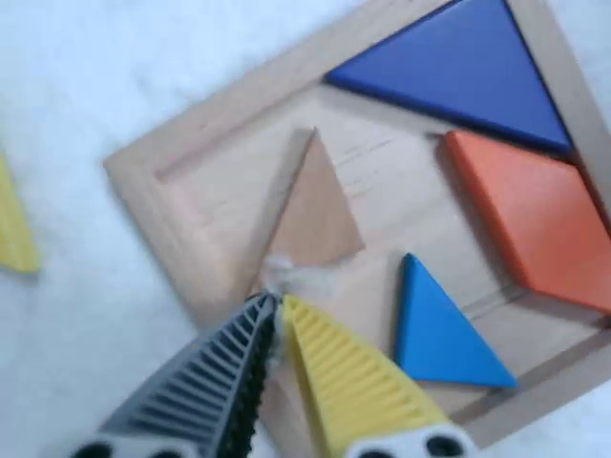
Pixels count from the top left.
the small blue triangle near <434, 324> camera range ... 12.0 centimeters
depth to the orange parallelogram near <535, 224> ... 11.4 centimeters
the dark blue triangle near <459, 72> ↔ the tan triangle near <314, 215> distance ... 5.2 centimeters
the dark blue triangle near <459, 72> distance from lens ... 11.0 centimeters
